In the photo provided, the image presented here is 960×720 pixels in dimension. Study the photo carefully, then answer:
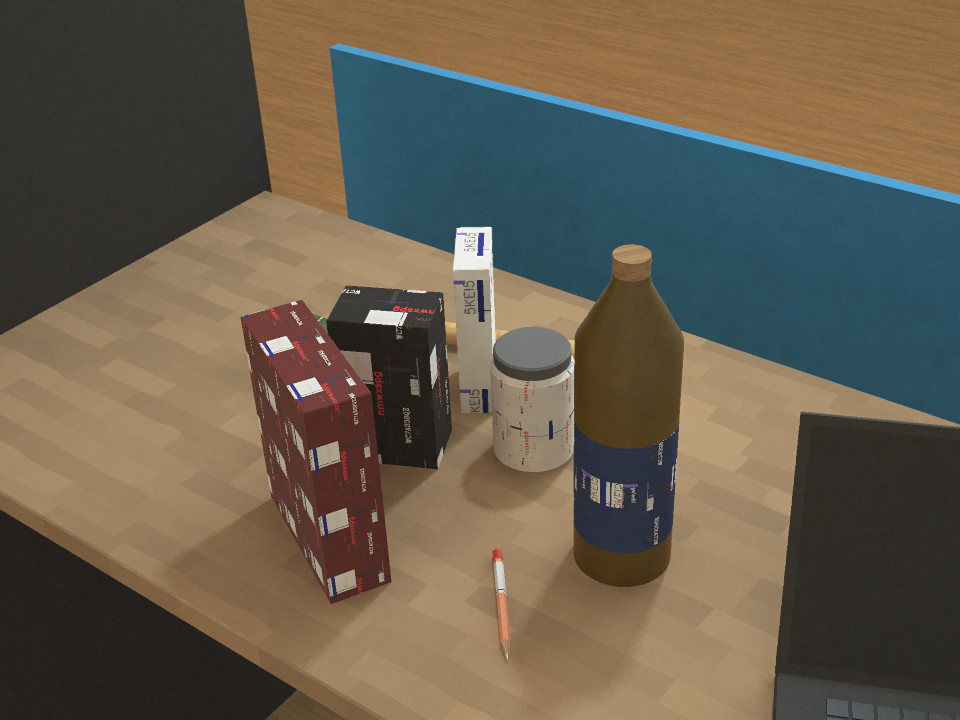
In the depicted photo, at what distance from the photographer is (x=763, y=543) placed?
115.1 cm

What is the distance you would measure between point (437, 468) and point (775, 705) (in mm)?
417

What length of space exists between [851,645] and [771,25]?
4.307 m

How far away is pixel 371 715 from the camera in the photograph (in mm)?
1009

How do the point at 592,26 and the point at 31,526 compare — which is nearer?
the point at 31,526

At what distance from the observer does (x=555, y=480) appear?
123.6cm

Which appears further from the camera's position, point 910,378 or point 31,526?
point 910,378

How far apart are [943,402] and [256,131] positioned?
3.149ft

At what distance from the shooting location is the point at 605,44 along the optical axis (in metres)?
4.830

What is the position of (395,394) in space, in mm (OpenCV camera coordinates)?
(-81, 33, 1213)

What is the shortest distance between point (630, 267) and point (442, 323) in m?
0.302

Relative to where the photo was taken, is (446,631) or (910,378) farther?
(910,378)

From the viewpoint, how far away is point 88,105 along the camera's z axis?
1.494m

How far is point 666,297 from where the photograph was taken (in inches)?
65.85

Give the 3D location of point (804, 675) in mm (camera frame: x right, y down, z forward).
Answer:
(258, 251, 1005)

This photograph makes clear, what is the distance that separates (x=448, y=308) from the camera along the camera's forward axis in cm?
150.6

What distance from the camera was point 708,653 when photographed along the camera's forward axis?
1.045 m

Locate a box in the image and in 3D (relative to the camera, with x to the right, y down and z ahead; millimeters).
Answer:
(474, 316), at (-6, -43, 1263)
